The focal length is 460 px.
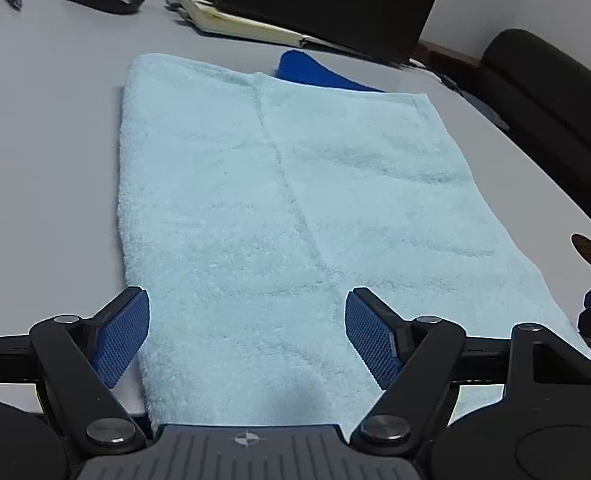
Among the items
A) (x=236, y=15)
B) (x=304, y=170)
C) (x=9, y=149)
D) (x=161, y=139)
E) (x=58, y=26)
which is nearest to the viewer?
(x=9, y=149)

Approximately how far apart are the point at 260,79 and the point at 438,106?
314mm

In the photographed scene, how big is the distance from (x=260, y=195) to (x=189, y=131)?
0.231ft

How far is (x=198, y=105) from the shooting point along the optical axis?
0.327 m

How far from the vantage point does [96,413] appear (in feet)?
0.217

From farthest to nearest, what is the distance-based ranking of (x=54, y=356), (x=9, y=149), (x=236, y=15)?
(x=236, y=15) → (x=9, y=149) → (x=54, y=356)

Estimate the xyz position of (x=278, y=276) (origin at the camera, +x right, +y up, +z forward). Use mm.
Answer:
(-9, -19, 243)

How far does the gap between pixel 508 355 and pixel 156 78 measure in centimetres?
30.9

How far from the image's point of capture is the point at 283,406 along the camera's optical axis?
0.594ft

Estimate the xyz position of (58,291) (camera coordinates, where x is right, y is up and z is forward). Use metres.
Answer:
(-0.103, -0.025, 0.186)

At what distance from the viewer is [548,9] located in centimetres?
207.7

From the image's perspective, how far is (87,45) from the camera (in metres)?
0.385

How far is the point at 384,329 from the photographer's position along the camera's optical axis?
0.122 m

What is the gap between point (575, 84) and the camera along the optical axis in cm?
184.5

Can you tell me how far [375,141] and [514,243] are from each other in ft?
0.484

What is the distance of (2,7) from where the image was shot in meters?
0.401

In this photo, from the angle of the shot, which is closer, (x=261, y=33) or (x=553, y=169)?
(x=261, y=33)

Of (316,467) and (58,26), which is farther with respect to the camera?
(58,26)

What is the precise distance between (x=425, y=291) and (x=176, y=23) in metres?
0.436

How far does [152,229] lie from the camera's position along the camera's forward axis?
23.5 cm

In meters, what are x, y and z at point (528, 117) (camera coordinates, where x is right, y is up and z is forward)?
(1.137, 0.554, 2.005)

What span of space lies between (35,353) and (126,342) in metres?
0.039
